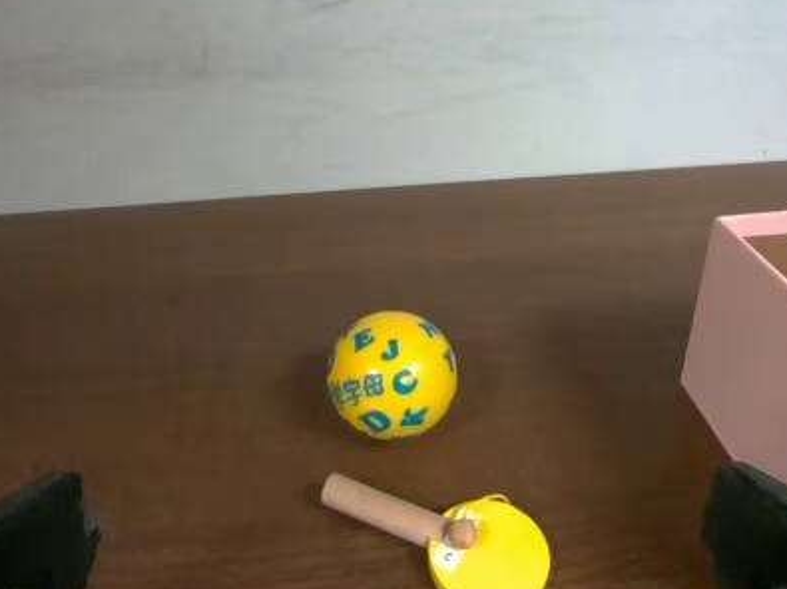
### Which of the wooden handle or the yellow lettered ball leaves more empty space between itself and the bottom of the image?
the yellow lettered ball

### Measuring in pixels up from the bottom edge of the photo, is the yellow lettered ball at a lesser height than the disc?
no

